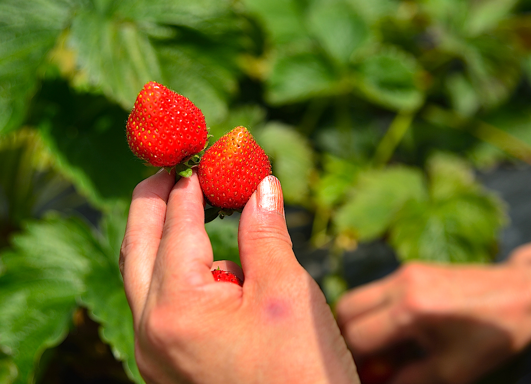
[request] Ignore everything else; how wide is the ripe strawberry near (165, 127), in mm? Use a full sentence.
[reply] The real-world width of the ripe strawberry near (165, 127) is close to 32 millimeters.
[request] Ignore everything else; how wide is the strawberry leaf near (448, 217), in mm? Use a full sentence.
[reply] The real-world width of the strawberry leaf near (448, 217) is close to 77 millimeters.
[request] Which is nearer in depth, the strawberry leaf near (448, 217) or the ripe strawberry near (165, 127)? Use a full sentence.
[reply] Of the strawberry leaf near (448, 217) and the ripe strawberry near (165, 127), the camera is closer to the ripe strawberry.
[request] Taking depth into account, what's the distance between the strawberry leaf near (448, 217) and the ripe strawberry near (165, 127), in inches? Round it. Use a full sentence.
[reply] Taking depth into account, the strawberry leaf near (448, 217) and the ripe strawberry near (165, 127) are 10 inches apart.
